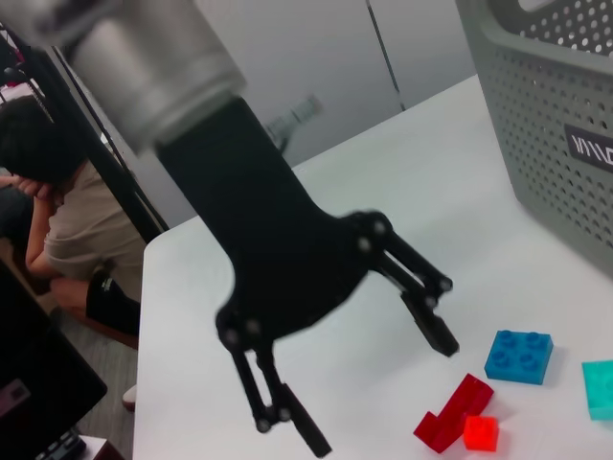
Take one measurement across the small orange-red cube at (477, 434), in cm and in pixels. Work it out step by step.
Actual span ≈ 1.8 cm
Edges: (464, 434), (498, 434)
Apparent span = 498 - 464 = 34 px
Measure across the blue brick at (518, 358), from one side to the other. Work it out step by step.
Actual span ≈ 3.1 cm
Edges: (515, 381), (522, 332)
Apparent span = sqrt((522 - 515)^2 + (381 - 332)^2) = 49 px
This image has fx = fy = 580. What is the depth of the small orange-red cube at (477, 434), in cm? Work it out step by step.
Distance = focal length * actual span / apparent span = 580 * 1.8 / 34 = 30.7 cm
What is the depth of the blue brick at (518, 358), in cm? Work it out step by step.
Distance = focal length * actual span / apparent span = 580 * 3.1 / 49 = 36.7 cm
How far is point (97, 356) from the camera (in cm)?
200.5
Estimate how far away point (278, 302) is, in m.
0.27
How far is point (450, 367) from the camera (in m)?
0.37
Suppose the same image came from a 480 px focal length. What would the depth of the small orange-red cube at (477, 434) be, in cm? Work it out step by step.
Distance = focal length * actual span / apparent span = 480 * 1.8 / 34 = 25.4 cm
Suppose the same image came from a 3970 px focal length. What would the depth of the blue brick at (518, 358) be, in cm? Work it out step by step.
Distance = focal length * actual span / apparent span = 3970 * 3.1 / 49 = 251.2 cm
